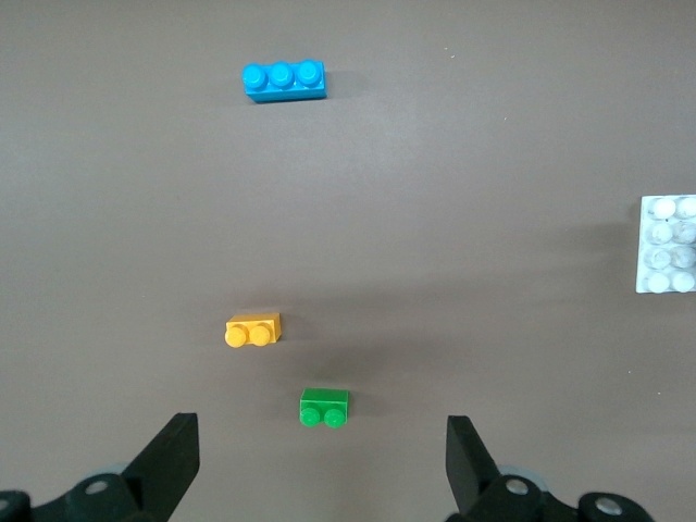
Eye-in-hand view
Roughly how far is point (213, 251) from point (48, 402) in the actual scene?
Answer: 0.340 m
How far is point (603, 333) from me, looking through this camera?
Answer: 0.569 m
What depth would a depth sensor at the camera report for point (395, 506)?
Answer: 0.620 m
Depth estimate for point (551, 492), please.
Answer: 0.608 m
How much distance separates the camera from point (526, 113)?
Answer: 0.527 m
